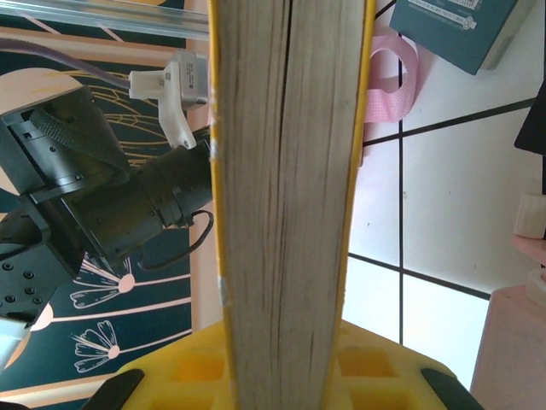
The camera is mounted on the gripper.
Which object, point 107,226 or point 522,89, has more distance to the camera? -> Point 107,226.
Give me the range from the camera to point 282,330. -> 2.0in, roughly.
Let me know the depth of point 66,366. -> About 27.0in.
Tell me how far into the scene point 406,313 sits, measured from the camera. -> About 9.7in from the camera.
